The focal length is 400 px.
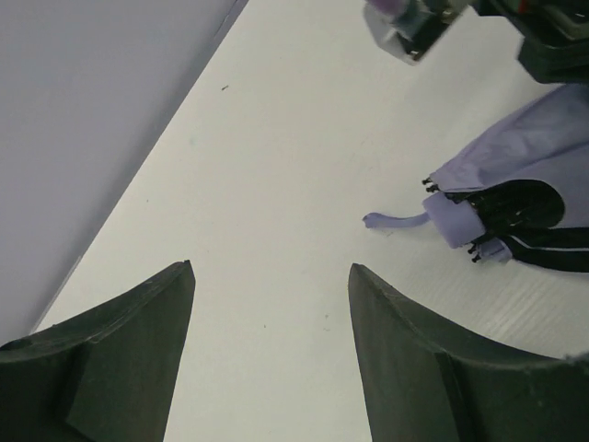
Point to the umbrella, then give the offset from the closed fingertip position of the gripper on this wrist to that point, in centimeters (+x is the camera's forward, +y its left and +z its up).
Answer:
(551, 167), offset (6.9, -14.8, 4.7)

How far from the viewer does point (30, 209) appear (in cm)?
56.0

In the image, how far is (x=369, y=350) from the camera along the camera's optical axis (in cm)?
11.2

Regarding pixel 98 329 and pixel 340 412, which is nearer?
pixel 98 329

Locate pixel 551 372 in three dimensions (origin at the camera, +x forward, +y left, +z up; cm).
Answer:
(4.1, -2.6, -1.5)

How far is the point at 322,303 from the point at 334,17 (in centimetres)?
32.3

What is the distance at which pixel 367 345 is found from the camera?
4.50 inches

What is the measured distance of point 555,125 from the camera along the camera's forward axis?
23.3cm

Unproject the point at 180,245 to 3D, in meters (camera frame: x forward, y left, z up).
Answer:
(0.497, 0.143, -0.031)

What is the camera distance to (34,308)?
65.0 cm

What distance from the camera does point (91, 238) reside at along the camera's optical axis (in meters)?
0.634

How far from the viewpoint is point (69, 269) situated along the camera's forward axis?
0.645 m

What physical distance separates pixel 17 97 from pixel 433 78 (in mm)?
480

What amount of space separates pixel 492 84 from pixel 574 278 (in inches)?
6.55

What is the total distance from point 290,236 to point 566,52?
279 millimetres

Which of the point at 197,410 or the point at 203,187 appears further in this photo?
the point at 203,187

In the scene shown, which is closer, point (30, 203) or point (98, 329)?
point (98, 329)

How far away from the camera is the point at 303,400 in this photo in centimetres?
34.4
